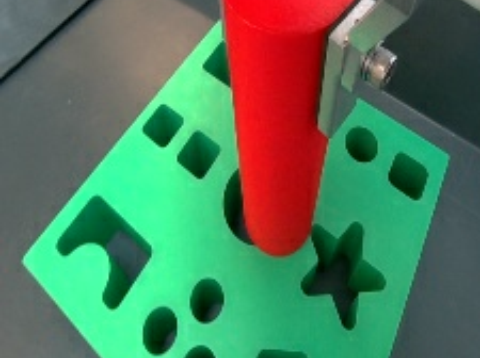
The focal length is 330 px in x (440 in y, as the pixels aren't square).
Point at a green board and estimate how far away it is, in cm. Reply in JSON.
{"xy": [186, 263], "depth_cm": 22.5}
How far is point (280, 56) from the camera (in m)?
0.115
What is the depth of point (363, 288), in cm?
25.0
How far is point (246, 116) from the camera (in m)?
0.145
